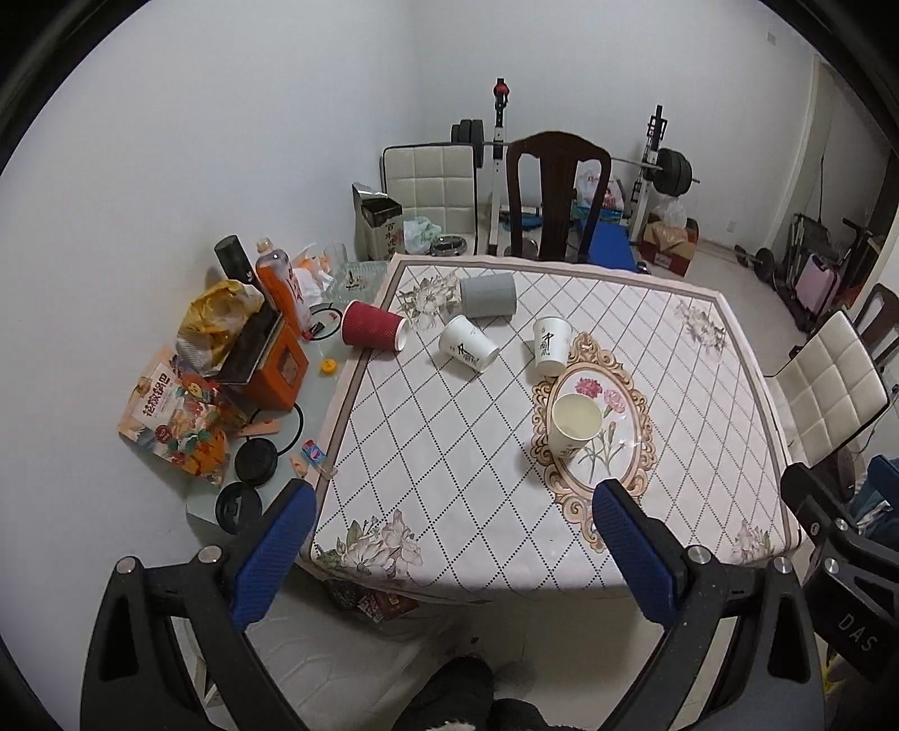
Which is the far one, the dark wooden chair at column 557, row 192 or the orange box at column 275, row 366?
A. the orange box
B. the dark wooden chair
B
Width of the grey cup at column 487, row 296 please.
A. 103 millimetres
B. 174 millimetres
A
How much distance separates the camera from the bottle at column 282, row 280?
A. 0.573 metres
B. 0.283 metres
A
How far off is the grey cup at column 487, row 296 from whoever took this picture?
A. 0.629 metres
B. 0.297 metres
A
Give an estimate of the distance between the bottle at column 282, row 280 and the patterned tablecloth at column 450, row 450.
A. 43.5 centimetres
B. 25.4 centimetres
A
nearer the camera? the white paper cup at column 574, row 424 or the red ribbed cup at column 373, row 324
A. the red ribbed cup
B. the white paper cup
B
